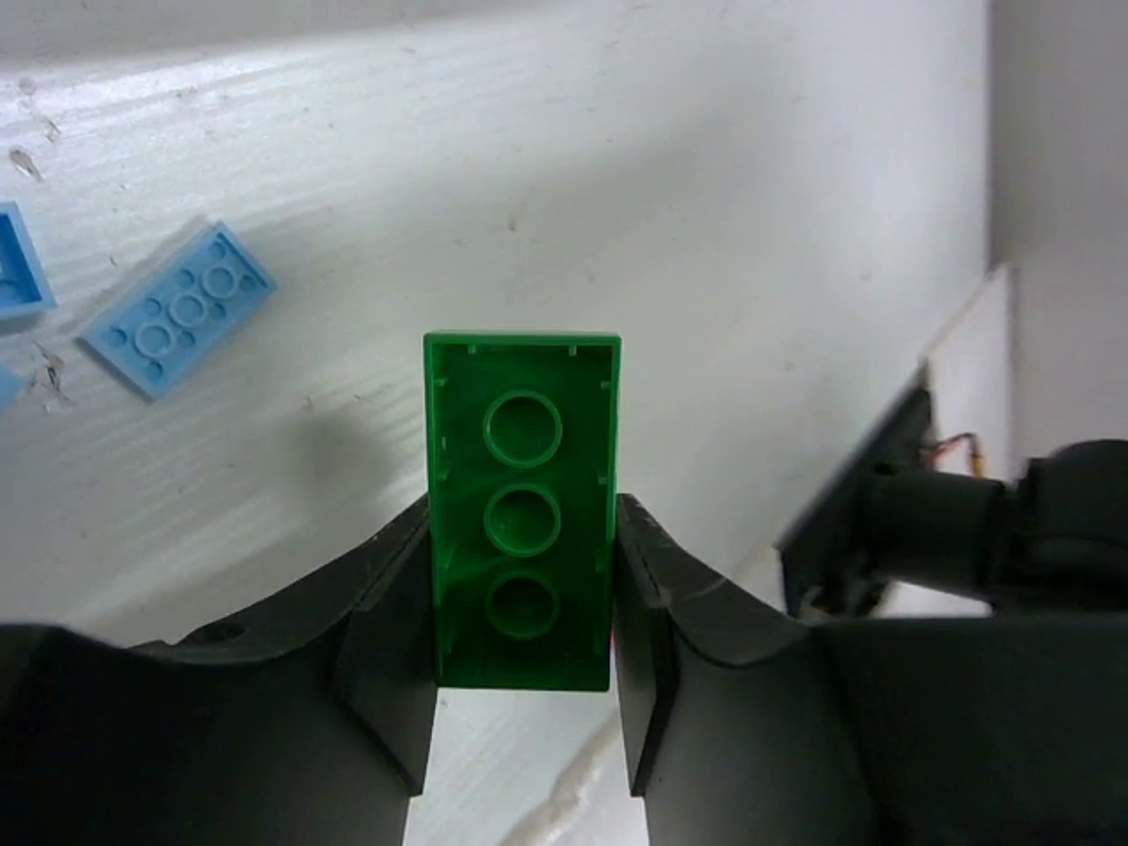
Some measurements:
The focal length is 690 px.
1. Does the green brick fit in 6 cm of space side to side? Yes or no?
Yes.
2. Quick one: depth of the green brick, in centimeters? Round it.
11 cm.
3. From the image, estimate how long the green brick really is. (Unit: centimeters) Round it.
6 cm.
